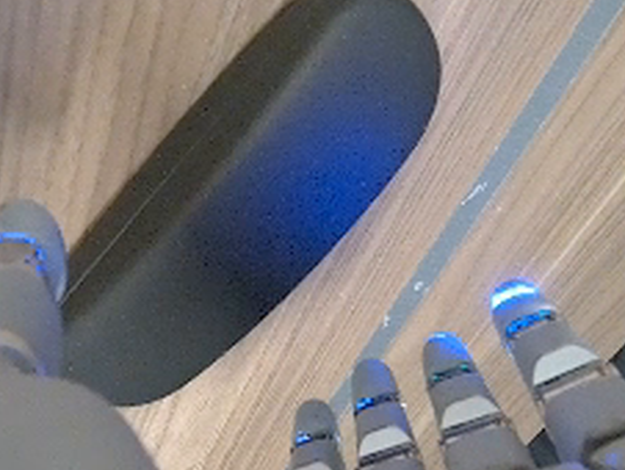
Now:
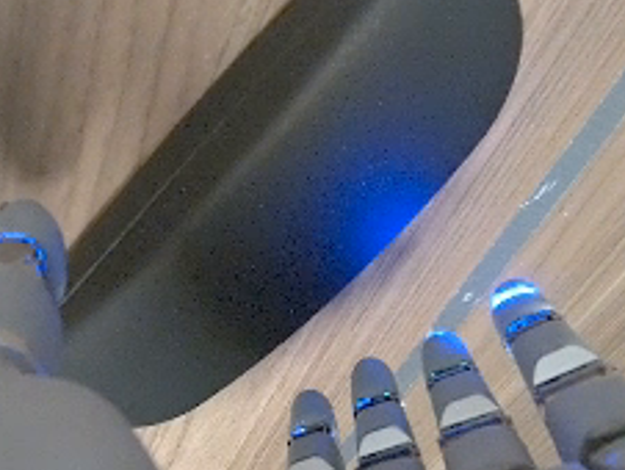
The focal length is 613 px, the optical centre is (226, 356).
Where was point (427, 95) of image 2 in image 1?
[366, 114]
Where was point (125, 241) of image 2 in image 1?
[119, 243]
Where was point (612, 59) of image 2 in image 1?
[526, 77]
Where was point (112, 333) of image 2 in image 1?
[108, 322]
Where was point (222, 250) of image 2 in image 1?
[201, 248]
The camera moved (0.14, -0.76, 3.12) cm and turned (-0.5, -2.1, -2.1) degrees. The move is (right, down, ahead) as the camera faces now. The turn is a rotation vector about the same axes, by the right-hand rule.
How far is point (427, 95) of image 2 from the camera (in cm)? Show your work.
Same point in image 1: (366, 114)
Lens distortion: small, but non-square pixels can throw off triangulation
Depth by eye ≈ 15.7 cm
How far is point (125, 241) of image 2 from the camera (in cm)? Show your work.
Same point in image 1: (119, 243)
Lens distortion: small, but non-square pixels can throw off triangulation
Depth by eye ≈ 16.9 cm
